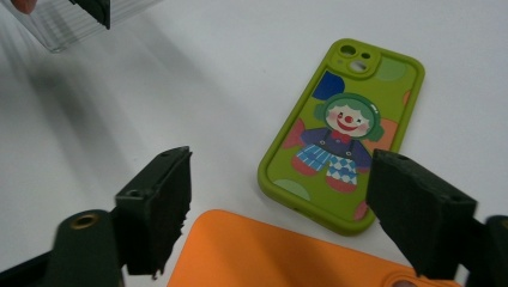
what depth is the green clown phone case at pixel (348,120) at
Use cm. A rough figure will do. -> Around 18 cm.
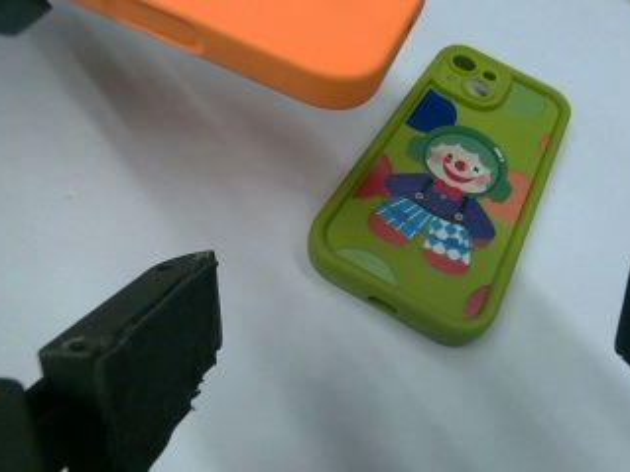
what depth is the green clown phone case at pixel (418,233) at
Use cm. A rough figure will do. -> Around 17 cm.
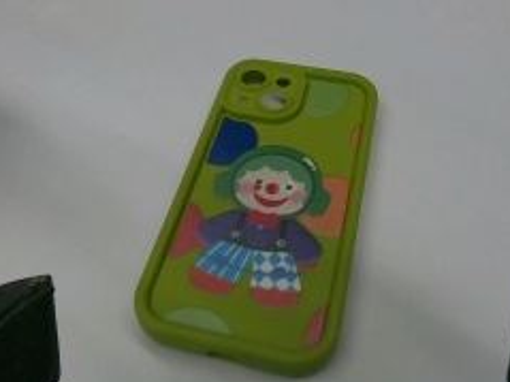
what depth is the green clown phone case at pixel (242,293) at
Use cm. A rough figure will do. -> Around 17 cm.
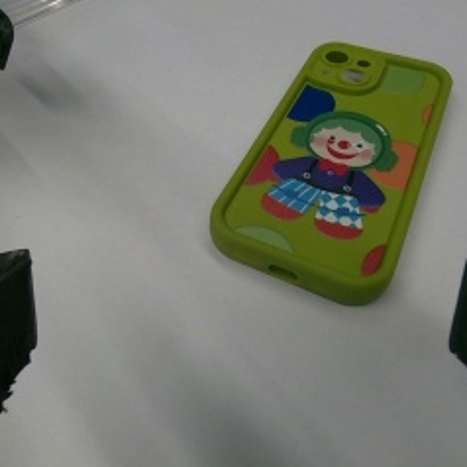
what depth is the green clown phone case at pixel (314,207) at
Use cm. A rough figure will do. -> Around 18 cm.
